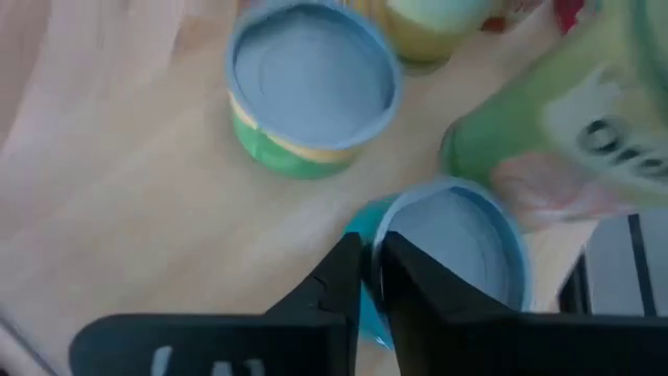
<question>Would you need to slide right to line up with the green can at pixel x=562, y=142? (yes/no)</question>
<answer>yes</answer>
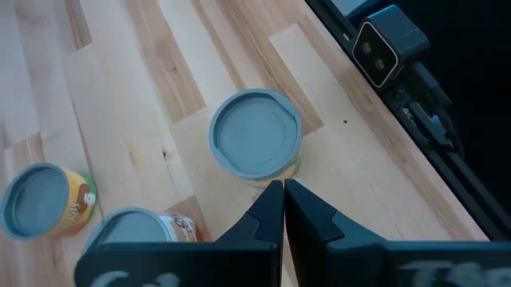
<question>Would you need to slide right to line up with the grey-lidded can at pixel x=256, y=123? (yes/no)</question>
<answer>no</answer>
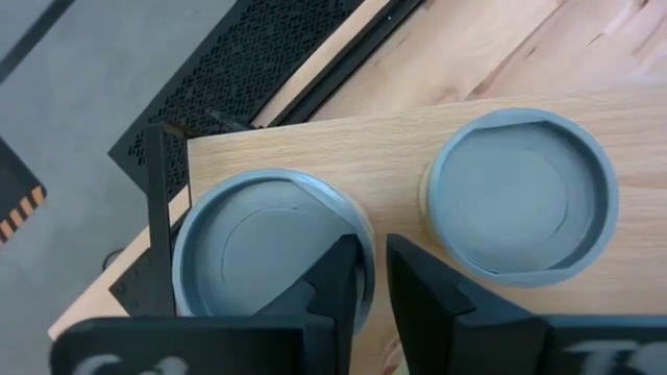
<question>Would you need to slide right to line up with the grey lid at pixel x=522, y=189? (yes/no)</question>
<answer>yes</answer>
